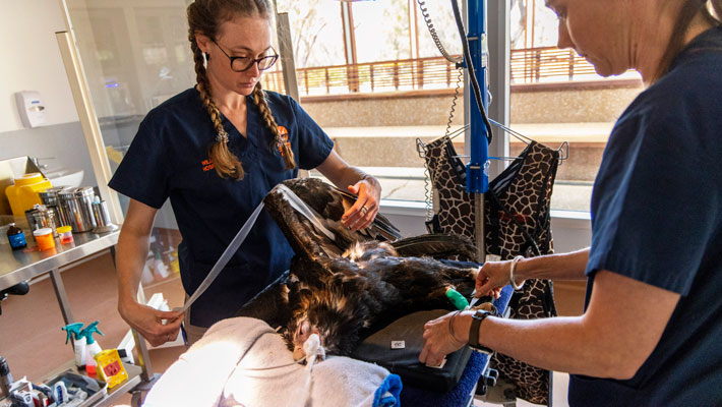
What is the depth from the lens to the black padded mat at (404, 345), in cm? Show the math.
Edge pixels: (352, 351), (472, 351)
Real size across the view: about 24.6 cm
Size in the image = 472 - 352 = 120 px
Focal length: about 480 px
Depth = focal length * real size / size in the image = 480 * 24.6 / 120 = 98.4 cm
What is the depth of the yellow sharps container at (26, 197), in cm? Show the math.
Edge pixels: (10, 207), (49, 180)
Real size across the view: about 22.1 cm
Size in the image = sqrt((49 - 10)^2 + (207 - 180)^2) = 47 px
Depth = focal length * real size / size in the image = 480 * 22.1 / 47 = 225.7 cm
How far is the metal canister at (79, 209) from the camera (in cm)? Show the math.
Edge pixels: (76, 187), (76, 232)
Real size across the view: about 20.3 cm
Size in the image = 232 - 187 = 45 px
Depth = focal length * real size / size in the image = 480 * 20.3 / 45 = 216.5 cm
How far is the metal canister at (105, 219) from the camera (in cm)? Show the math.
Edge pixels: (102, 200), (102, 233)
Real size across the view: about 14.9 cm
Size in the image = 233 - 200 = 33 px
Depth = focal length * real size / size in the image = 480 * 14.9 / 33 = 216.7 cm
